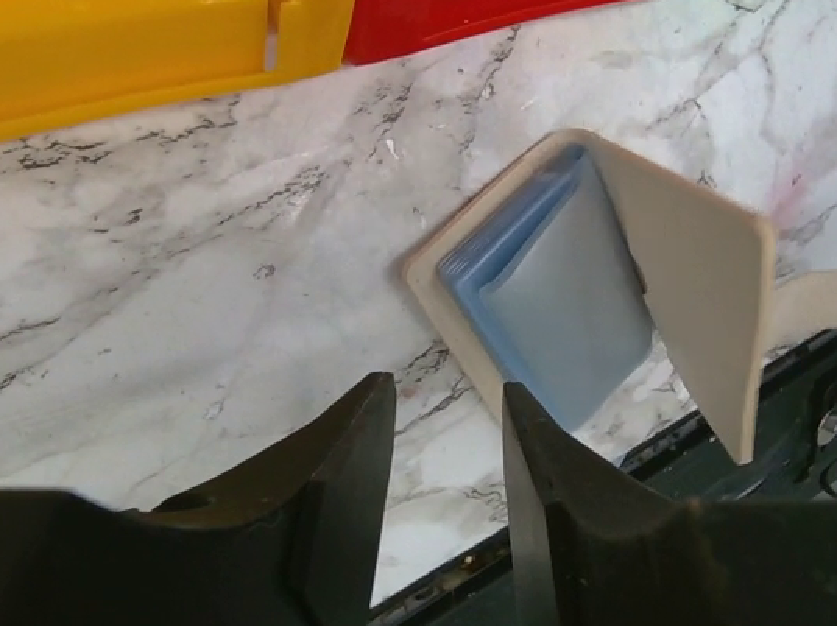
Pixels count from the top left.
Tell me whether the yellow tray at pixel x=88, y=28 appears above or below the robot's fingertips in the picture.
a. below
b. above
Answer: b.
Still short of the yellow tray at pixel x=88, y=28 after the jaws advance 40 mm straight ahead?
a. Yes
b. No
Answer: b.
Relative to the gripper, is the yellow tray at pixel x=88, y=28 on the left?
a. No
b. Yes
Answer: b.
